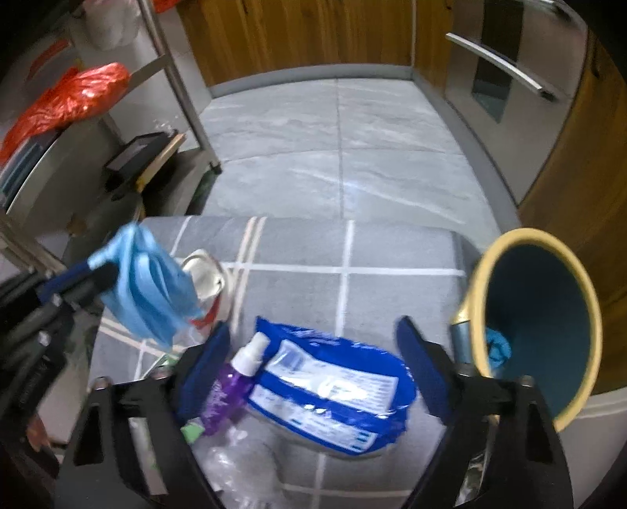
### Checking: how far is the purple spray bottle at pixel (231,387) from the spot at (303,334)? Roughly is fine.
Roughly 86 millimetres

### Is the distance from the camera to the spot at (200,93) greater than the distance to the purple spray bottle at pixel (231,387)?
Yep

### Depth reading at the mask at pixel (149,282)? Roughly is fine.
Roughly 120 millimetres

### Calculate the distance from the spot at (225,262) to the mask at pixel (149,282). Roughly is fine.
Roughly 172 millimetres

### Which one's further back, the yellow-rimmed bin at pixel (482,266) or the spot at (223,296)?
The spot at (223,296)

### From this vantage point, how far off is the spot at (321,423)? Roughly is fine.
Roughly 166 millimetres

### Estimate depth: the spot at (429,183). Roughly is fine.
Roughly 617 millimetres

